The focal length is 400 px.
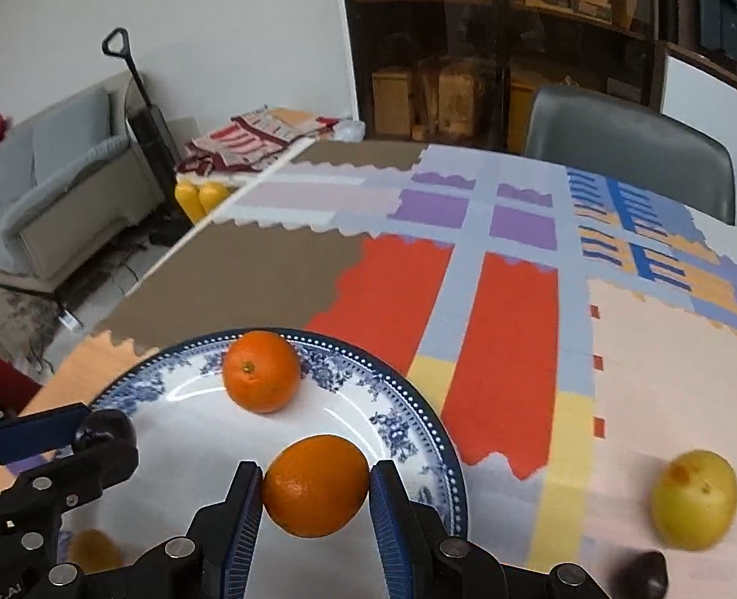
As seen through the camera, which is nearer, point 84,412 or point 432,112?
point 84,412

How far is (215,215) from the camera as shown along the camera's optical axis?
0.39 metres

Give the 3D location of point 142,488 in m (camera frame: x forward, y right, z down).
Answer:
(0.162, -0.113, 0.093)

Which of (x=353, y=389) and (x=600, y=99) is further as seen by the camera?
(x=600, y=99)

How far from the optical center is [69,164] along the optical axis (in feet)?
4.29

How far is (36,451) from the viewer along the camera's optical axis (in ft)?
0.38

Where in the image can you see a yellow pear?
(694, 499)

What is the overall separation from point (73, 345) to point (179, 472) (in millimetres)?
1549

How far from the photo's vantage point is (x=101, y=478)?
111 mm

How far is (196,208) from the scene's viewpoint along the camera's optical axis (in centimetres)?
110.9

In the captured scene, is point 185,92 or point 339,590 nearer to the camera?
point 339,590

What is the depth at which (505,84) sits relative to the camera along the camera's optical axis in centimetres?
92.3

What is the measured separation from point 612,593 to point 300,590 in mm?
141

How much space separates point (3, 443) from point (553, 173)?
55.5 centimetres

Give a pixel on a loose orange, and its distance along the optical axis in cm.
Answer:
[260,371], 18.2 cm

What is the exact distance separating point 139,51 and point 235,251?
184.7cm

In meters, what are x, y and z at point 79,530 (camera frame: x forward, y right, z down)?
(0.136, -0.142, 0.111)

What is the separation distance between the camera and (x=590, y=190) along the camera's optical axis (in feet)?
1.38

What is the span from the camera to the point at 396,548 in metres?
0.07

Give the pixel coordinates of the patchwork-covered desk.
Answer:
(668, 359)
